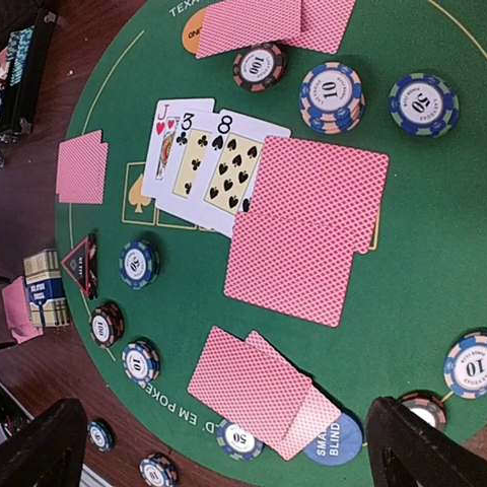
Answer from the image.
### The gripper needs to line up with the pink card at (253, 390); what side-to-side move does that take?
Roughly 0.8 inches right.

### How far away is the dealt card at (228, 171) from the hand's fingertips?
It's 7.5 inches.

### how far do I still have to push forward to be even with the pink card at (253, 390)
Roughly 4.4 inches ahead of the tips.

